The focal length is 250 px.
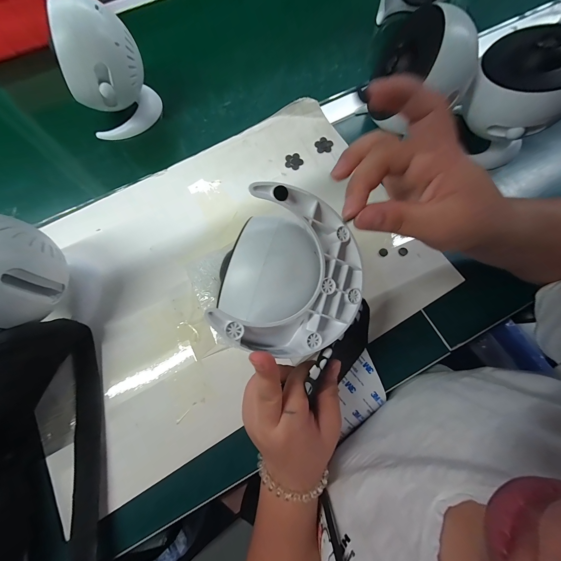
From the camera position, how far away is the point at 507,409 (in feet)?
0.618

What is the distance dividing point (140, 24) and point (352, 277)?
2.178 feet

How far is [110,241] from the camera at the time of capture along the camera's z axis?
1.078ft

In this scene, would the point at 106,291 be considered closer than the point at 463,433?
No

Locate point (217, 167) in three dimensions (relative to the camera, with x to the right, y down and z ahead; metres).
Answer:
(-0.091, -0.164, 0.359)

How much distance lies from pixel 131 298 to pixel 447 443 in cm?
35.0

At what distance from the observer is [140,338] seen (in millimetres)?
291

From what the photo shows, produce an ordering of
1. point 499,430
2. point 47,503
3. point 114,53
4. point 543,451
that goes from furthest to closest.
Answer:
point 114,53
point 47,503
point 499,430
point 543,451

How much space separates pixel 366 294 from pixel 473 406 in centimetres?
14.3

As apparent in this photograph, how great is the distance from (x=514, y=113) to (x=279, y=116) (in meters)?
0.289

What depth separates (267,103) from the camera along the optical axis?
15.63 inches

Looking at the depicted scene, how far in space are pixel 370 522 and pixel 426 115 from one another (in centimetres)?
27.9

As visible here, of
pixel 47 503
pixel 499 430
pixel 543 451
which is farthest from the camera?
pixel 47 503

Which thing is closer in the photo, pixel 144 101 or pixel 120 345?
pixel 120 345

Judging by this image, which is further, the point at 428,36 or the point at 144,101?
the point at 144,101

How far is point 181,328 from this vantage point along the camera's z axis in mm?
291

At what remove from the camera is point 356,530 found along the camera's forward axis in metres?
0.193

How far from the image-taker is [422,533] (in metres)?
0.172

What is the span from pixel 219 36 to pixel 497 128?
0.561 meters

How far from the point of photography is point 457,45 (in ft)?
0.817

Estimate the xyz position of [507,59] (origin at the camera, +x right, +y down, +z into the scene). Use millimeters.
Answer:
(244, -237, 266)

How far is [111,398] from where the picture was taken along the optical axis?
26.8 cm

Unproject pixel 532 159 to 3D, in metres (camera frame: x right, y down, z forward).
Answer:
(0.354, -0.170, 0.347)
